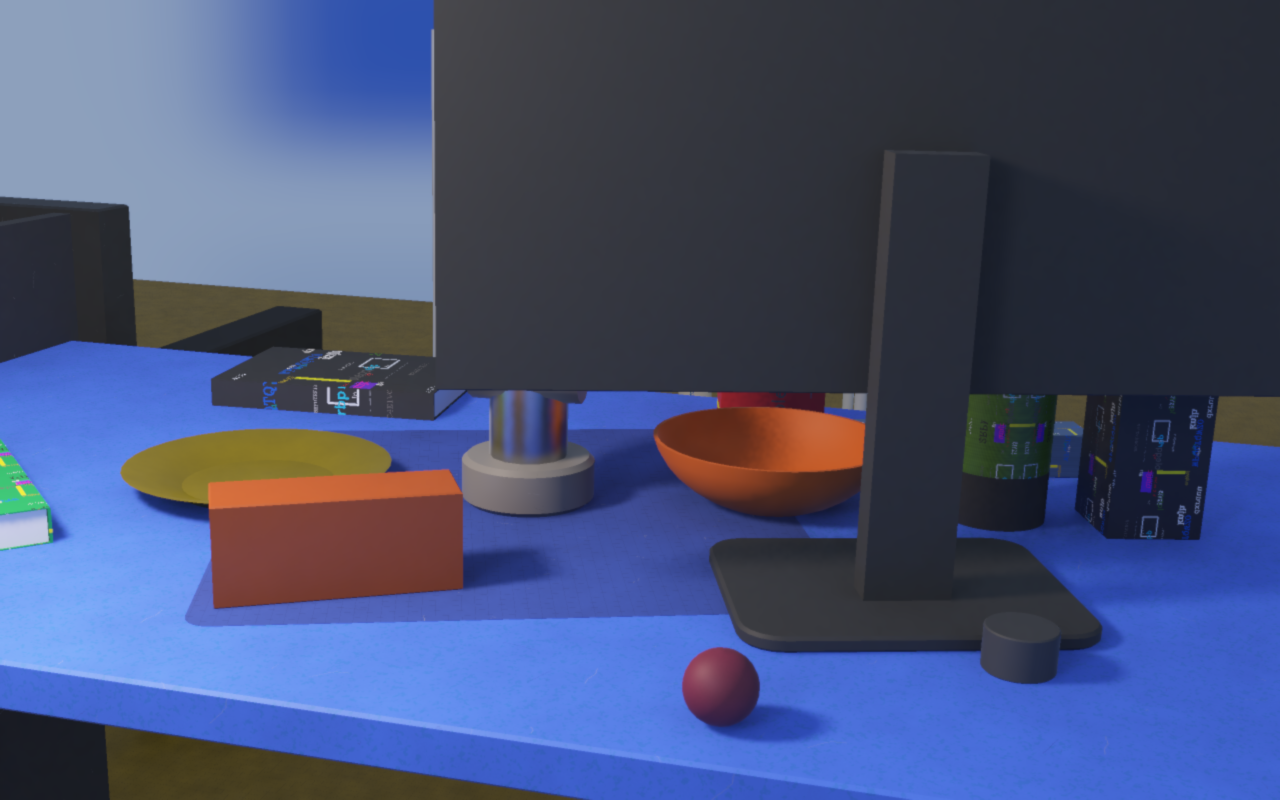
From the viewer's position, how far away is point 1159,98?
839 mm

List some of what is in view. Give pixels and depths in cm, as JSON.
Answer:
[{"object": "cylinder", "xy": [1020, 647], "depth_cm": 78.4}, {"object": "monitor", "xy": [863, 244], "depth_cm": 84.6}]

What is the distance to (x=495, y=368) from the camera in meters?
0.845

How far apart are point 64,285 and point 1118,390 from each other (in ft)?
3.722

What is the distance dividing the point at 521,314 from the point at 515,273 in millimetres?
24

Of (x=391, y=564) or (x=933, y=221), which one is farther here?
(x=391, y=564)

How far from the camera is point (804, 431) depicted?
1157 millimetres

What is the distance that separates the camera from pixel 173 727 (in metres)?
0.761

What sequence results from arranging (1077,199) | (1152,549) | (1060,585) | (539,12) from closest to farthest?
(539,12) → (1077,199) → (1060,585) → (1152,549)

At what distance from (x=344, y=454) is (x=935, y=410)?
0.503 meters

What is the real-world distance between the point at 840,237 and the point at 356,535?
342 millimetres

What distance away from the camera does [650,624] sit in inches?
33.65

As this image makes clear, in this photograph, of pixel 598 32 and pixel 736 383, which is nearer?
pixel 598 32

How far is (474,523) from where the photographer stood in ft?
3.348

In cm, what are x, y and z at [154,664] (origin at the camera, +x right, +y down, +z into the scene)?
(-26.5, 14.4, 78.1)

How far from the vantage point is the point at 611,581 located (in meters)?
0.920

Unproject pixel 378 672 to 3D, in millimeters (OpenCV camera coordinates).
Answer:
(-142, 148, 780)

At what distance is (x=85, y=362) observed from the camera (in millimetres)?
1467
